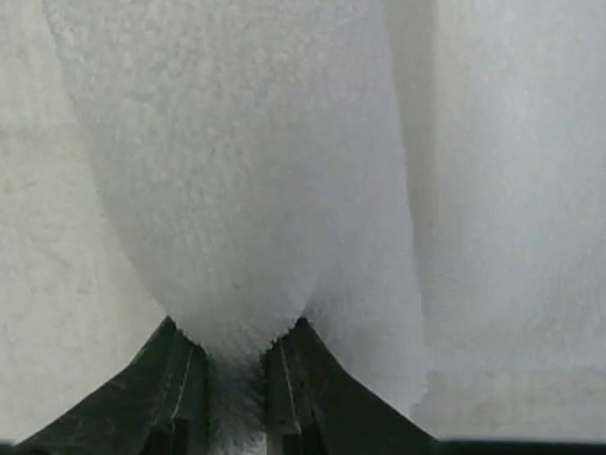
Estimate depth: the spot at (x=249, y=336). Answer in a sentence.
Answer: The camera's distance to the spot at (x=249, y=336) comes out to 0.120 m.
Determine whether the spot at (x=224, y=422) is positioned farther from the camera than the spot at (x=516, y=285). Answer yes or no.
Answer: No.
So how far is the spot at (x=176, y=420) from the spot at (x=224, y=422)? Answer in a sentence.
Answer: The estimated distance from the spot at (x=224, y=422) to the spot at (x=176, y=420) is 0.043 m.
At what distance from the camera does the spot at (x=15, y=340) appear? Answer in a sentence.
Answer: From where the picture was taken, the spot at (x=15, y=340) is about 0.194 m away.
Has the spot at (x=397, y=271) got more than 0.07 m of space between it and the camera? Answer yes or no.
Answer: Yes.
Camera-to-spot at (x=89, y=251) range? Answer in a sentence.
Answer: The camera sees the spot at (x=89, y=251) at a depth of 0.181 m.
